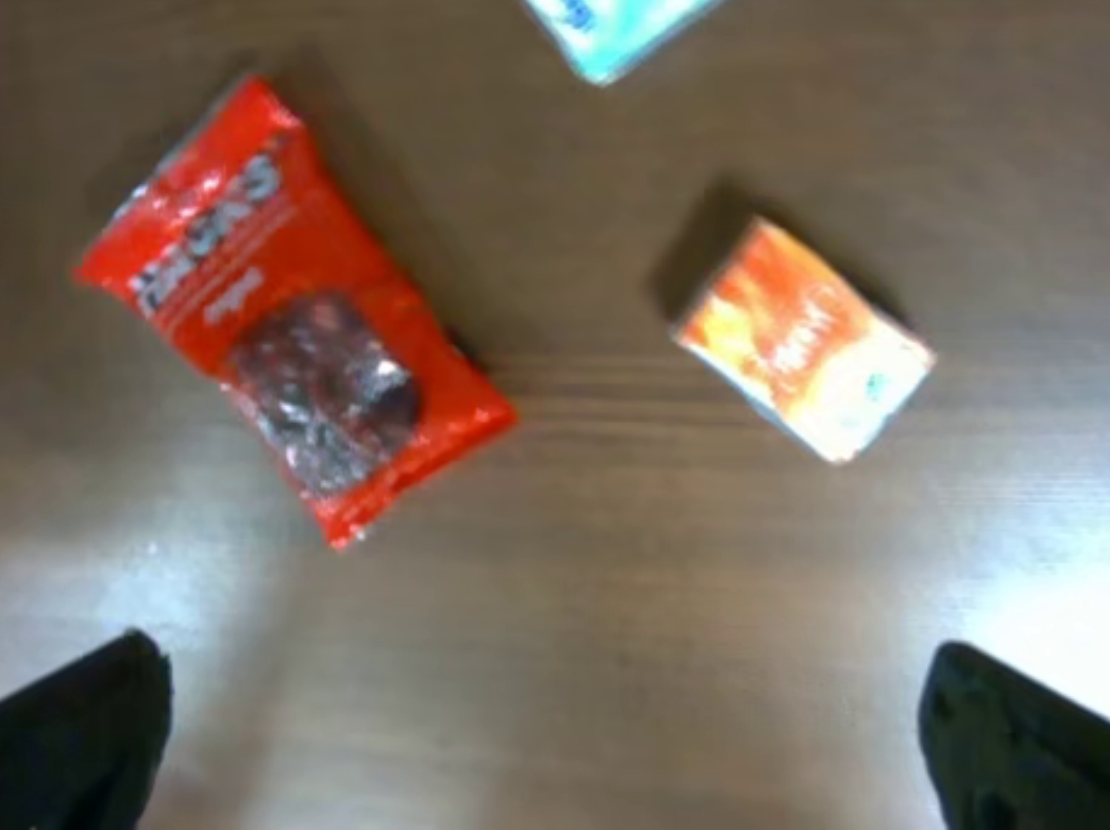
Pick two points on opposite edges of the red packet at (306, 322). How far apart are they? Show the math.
Real span ≈ 16.5 cm
Edge pixels: (158, 167), (443, 465)
Apparent span = √((443 - 158)² + (465 - 167)²) = 412 px
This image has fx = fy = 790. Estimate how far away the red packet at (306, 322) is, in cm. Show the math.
Depth = focal length · real span / apparent span = 790 · 16.5 / 412 = 31.6 cm
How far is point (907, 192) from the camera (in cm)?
27.4
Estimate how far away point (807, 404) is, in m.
0.27
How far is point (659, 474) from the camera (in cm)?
32.6
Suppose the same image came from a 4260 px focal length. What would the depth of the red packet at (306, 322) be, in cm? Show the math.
Depth = focal length · real span / apparent span = 4260 · 16.5 / 412 = 170.6 cm
